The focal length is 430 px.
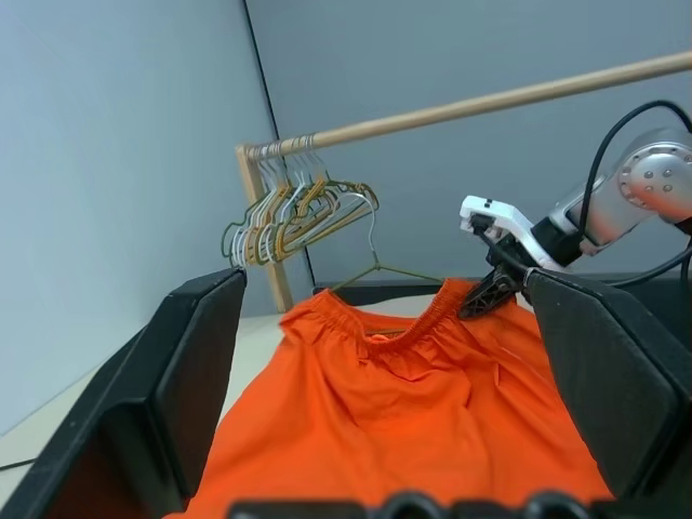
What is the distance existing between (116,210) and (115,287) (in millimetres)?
149

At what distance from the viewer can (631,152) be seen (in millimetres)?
340

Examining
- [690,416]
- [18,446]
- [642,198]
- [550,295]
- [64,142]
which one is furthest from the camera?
[64,142]

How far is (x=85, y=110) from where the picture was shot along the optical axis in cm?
78.1

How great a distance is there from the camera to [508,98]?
1.865ft

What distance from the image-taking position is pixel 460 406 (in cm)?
38.9

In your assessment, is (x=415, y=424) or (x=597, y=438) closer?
(x=597, y=438)

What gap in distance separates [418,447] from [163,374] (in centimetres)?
34.1

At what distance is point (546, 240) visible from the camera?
0.386 m

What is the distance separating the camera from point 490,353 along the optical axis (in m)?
0.415

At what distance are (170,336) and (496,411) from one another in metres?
0.372

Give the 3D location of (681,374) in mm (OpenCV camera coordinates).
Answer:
(49, 16, 61)

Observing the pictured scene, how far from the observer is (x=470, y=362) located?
423 millimetres

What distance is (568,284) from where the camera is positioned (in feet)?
0.289

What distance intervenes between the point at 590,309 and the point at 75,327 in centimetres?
81.1

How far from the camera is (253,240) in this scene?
2.287 ft

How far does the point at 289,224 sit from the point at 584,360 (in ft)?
2.150

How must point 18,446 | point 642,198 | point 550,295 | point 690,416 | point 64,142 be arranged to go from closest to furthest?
point 690,416, point 550,295, point 642,198, point 18,446, point 64,142

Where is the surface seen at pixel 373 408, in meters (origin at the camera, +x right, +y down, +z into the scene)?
(0.028, 0.140, 0.410)

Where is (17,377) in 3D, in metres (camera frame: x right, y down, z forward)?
(-0.471, 0.167, 0.615)

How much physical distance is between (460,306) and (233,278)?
1.229ft

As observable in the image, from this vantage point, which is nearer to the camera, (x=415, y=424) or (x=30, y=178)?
(x=415, y=424)

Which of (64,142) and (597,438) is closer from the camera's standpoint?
(597,438)
